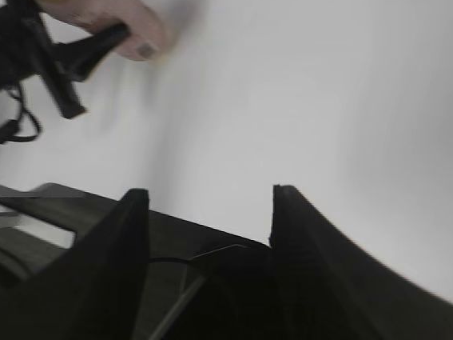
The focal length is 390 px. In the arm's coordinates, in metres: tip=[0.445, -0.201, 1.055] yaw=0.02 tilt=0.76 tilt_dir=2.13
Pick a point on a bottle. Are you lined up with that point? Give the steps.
Bottle: pixel (97, 0)
Spot straight below the gripper: (338, 214)
Error right in the picture ≈ -0.171 m
Error up in the picture ≈ 0.187 m
Picture right, in the arm's axes = (cos(yaw), sin(yaw)) = (cos(0.02), sin(0.02)) = (1.000, 0.020)
Picture up, in the arm's axes = (-sin(yaw), cos(yaw)) = (-0.020, 1.000)
Move = error right × picture right + error up × picture up = -0.171 × (1.000, 0.020) + 0.187 × (-0.020, 1.000) = (-0.175, 0.184) m
Target = tip + move = (0.445, -0.201) + (-0.175, 0.184) = (0.270, -0.017) m
Length of the move = √((-0.175)² + 0.184²) = 0.254 m
Lined up (within 0.02 m)? 0.254 ≥ 0.02, so no
